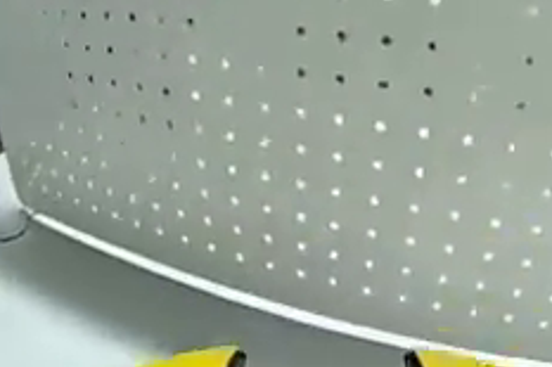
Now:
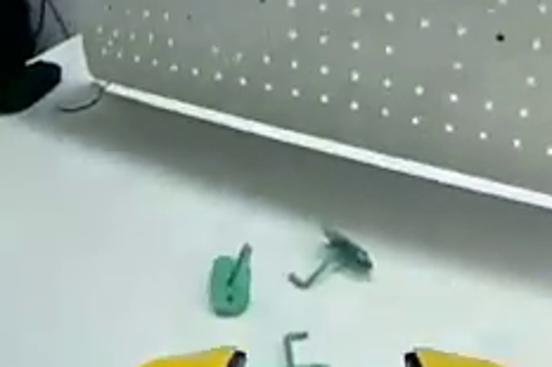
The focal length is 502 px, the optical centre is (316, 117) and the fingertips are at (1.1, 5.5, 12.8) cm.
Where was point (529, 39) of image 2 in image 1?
[454, 171]
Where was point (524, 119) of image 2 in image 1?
[450, 255]
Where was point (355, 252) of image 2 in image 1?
out of view
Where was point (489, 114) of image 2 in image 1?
[411, 249]
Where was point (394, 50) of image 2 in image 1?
[309, 186]
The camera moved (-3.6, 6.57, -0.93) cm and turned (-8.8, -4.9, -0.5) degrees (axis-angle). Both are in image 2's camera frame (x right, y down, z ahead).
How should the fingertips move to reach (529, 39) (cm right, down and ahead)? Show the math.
Same point in image 1: (454, 171)
Lens distortion: too large to triangulate
Depth ≈ 30.2 cm
Right of the camera ≈ 13.8 cm
Down from the camera ≈ -5.1 cm
Offset = (right, down, depth) − fingertips = (13.8, -5.1, 30.2) − (1.1, 5.5, 12.8) = (12.7, -10.6, 17.4) cm
Is that point where the fingertips would close? no
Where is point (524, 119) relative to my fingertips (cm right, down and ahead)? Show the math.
Same point in image 1: (450, 255)
Lens distortion: too large to triangulate
Depth ≈ 33.1 cm
Right of the camera ≈ 14.6 cm
Down from the camera ≈ 0.1 cm
Offset = (right, down, depth) − fingertips = (14.6, 0.1, 33.1) − (1.1, 5.5, 12.8) = (13.5, -5.4, 20.3) cm
Is that point where the fingertips would close? no
